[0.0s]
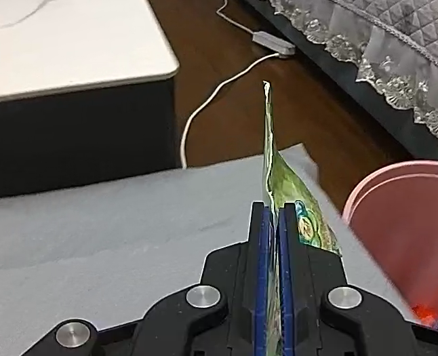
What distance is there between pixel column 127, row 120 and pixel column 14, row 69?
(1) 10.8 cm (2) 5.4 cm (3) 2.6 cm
1
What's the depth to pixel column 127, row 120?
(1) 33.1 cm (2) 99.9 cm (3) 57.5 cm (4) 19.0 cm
1
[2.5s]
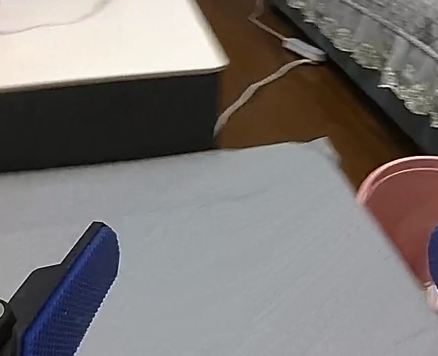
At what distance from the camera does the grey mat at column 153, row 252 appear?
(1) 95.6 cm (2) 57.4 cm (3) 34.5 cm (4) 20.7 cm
3
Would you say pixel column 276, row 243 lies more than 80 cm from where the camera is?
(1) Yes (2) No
2
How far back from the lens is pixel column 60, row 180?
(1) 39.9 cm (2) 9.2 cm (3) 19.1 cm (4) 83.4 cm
1
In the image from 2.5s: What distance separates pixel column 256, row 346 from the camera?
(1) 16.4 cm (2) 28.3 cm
2
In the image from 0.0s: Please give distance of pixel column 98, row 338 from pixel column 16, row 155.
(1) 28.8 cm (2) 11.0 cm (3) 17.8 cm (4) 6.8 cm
1
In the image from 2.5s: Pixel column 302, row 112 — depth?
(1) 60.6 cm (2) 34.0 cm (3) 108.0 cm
3
